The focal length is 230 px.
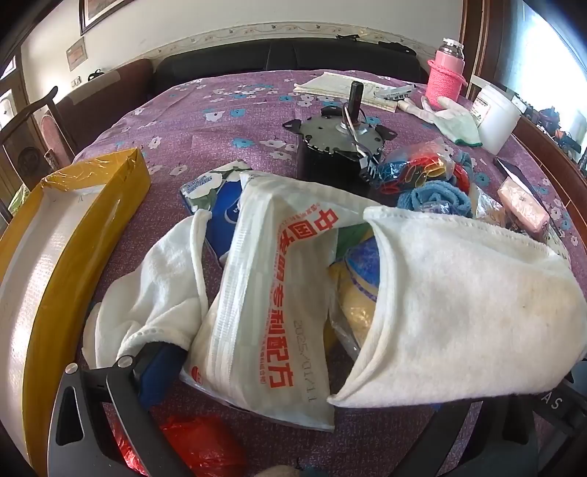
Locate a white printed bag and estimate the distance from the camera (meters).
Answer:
(272, 294), 0.077 meters

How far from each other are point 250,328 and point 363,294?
0.045m

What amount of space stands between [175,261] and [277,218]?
2.31 inches

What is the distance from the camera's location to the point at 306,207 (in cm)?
8.7

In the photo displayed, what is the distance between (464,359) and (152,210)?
21.9cm

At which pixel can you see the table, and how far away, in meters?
[206,121], 0.247 meters

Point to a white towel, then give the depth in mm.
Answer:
[147, 294], 94 mm

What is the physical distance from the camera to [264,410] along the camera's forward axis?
0.206ft

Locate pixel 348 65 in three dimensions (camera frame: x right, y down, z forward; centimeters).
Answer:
(33.9, -109.6, 100.1)

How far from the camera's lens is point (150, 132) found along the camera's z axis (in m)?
0.254

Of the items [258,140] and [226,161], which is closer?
[226,161]

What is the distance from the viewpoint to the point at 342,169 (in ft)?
0.416

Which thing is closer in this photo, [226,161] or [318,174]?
[318,174]

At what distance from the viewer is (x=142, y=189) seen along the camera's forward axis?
0.540ft

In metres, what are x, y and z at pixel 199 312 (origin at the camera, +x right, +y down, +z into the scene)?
(-0.041, 0.029, 0.092)

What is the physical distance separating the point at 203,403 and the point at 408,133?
34.7cm

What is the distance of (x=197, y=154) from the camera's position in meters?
0.210

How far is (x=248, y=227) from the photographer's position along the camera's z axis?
3.07 inches

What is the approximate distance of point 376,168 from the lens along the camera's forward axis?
0.399ft

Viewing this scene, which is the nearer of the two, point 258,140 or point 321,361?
point 321,361
